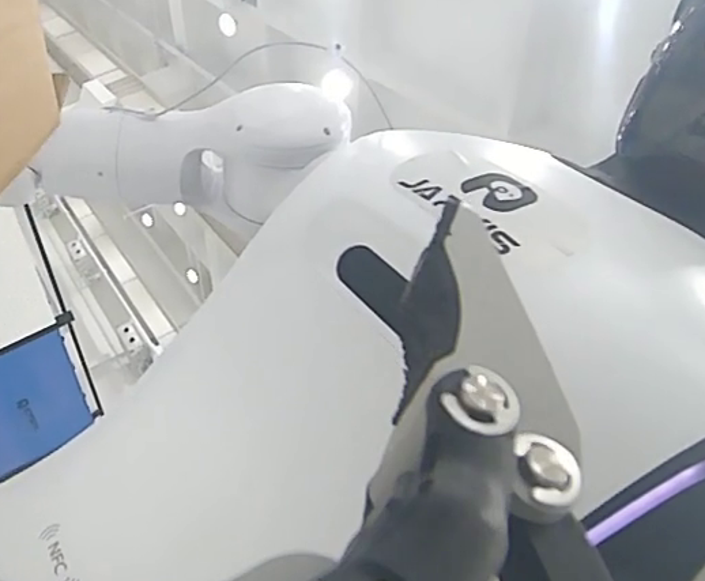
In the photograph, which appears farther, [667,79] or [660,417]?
[667,79]

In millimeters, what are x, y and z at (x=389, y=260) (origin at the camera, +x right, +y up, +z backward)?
(19, 16, -369)

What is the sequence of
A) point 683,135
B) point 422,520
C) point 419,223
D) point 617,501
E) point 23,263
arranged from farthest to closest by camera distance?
point 23,263
point 683,135
point 419,223
point 617,501
point 422,520

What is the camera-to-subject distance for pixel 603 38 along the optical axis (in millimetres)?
4352

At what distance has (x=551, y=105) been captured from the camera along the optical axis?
4724 mm

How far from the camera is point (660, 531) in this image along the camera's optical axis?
346 millimetres

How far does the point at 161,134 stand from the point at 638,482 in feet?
1.367

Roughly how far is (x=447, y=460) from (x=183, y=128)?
52.9 cm

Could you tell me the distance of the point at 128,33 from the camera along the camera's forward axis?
21.597 ft

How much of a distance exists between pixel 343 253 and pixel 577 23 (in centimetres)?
452.1

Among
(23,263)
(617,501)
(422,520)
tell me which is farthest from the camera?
(23,263)

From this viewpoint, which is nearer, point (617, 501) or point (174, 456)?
point (617, 501)

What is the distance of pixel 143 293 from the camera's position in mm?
5890

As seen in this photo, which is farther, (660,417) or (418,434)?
(660,417)

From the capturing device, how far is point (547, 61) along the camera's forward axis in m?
4.597

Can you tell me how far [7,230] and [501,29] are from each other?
3.460 metres

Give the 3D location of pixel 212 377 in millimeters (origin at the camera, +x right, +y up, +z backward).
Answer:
(-79, -52, -389)

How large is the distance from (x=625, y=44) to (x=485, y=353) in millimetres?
4716

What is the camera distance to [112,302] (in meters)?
5.534

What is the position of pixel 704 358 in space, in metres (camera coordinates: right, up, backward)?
(0.145, -0.027, -0.343)

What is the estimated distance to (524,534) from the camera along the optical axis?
0.087 metres

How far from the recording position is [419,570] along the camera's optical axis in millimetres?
72

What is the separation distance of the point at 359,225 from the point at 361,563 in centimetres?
31.9
